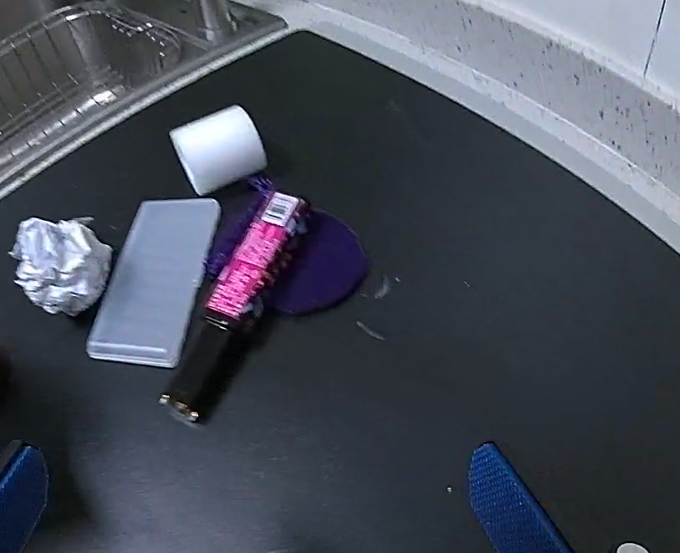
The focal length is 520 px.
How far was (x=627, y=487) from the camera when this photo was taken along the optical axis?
19.7cm

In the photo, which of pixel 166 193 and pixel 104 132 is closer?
pixel 166 193

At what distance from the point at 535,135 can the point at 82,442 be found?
343 millimetres

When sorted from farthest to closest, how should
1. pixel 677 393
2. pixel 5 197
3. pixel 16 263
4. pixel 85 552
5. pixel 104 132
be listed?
pixel 104 132
pixel 5 197
pixel 16 263
pixel 677 393
pixel 85 552

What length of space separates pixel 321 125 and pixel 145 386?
21.3 cm

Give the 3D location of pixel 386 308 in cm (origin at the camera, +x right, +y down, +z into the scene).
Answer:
(2.3, 1.6, 25.9)

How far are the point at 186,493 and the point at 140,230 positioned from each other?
0.512 ft

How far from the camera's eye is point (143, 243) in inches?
10.95

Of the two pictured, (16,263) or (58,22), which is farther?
(58,22)

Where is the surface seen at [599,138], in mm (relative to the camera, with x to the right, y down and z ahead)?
(192, -101, 332)

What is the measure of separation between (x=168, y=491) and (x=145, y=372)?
63 mm

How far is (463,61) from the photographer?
0.389m

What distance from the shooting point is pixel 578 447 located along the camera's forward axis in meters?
0.211

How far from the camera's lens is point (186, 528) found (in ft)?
0.635

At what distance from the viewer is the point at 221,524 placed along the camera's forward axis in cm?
19.5

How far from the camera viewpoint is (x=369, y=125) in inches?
13.67

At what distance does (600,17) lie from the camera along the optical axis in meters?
0.283

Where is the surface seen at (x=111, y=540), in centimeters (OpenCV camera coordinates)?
(-9.8, 11.7, 18.8)

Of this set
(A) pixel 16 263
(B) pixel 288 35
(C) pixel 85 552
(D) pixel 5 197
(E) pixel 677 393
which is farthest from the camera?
(B) pixel 288 35

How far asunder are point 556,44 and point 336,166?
184 millimetres

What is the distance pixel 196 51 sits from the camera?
0.444 meters

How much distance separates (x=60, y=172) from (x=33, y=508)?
320mm

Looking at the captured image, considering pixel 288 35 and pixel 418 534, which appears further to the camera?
pixel 288 35
